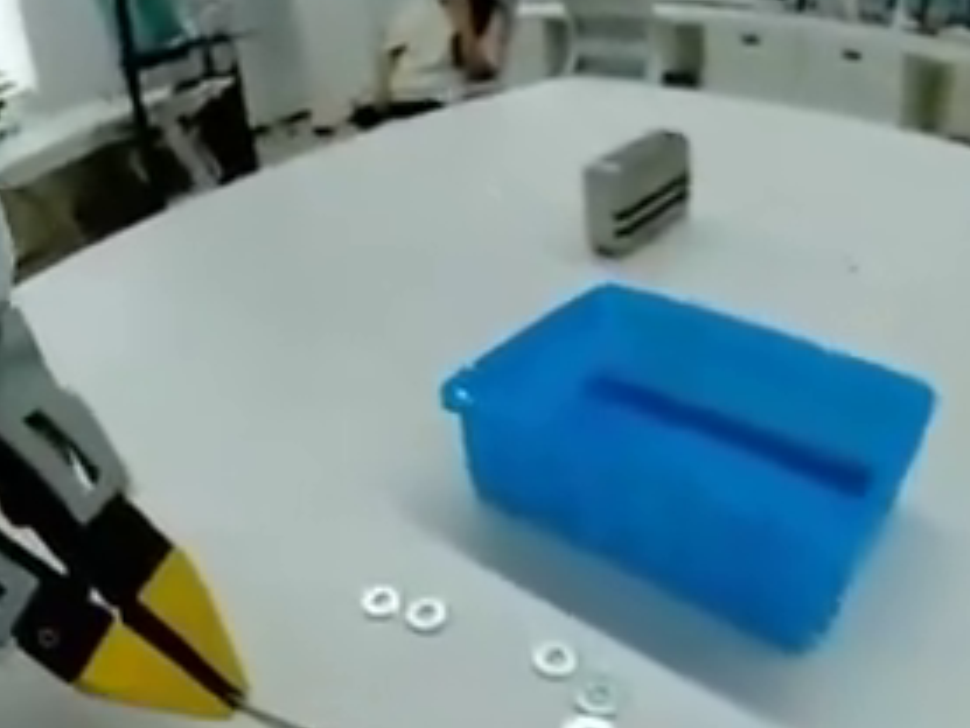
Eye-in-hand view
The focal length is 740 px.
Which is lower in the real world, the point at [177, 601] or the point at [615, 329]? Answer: The point at [615, 329]
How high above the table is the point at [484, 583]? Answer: 0.0 centimeters
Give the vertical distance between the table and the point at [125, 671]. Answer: 6.2 centimeters
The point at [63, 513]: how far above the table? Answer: 9.6 centimeters
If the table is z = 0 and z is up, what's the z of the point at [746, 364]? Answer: 3.5 centimeters
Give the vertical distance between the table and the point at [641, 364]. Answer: 1.9 centimeters
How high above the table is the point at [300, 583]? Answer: 0.0 centimeters
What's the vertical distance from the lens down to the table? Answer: 20.5 centimeters
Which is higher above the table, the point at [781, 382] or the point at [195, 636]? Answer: The point at [195, 636]
